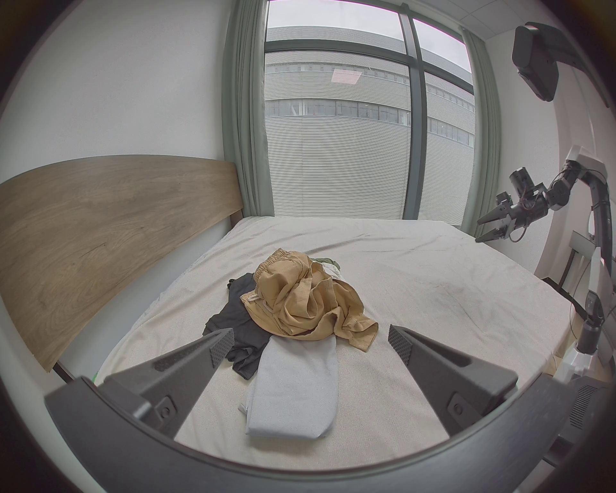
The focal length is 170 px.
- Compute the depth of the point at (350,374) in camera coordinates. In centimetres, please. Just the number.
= 28.2
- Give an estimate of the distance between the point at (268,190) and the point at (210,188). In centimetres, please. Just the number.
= 52.8
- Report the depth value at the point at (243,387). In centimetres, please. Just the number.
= 24.0
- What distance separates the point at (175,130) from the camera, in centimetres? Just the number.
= 58.2
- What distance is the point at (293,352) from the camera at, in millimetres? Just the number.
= 313
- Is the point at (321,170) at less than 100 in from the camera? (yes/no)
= Yes.
